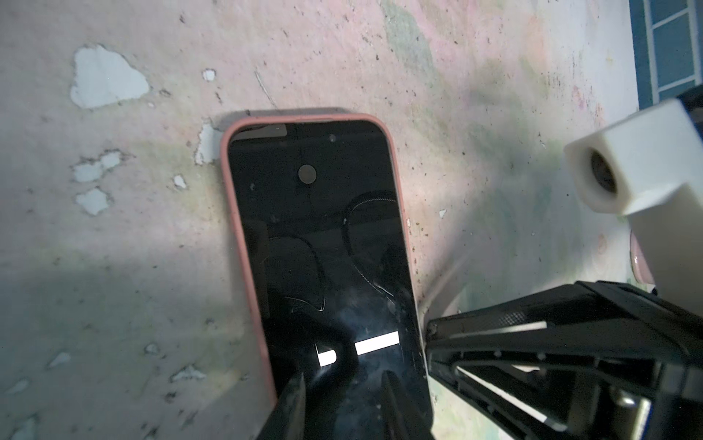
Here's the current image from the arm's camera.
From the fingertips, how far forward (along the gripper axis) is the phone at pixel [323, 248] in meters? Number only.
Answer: 0.033
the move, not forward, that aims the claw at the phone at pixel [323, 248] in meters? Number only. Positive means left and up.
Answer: (+0.007, +0.037)
